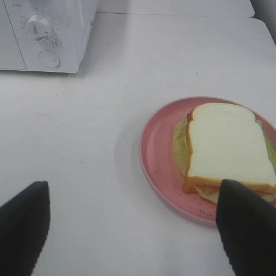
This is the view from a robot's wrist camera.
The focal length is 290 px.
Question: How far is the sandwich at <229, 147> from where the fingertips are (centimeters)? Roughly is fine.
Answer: 29 cm.

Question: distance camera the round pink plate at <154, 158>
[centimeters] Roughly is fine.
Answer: 42 cm.

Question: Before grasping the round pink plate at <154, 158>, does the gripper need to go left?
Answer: No.

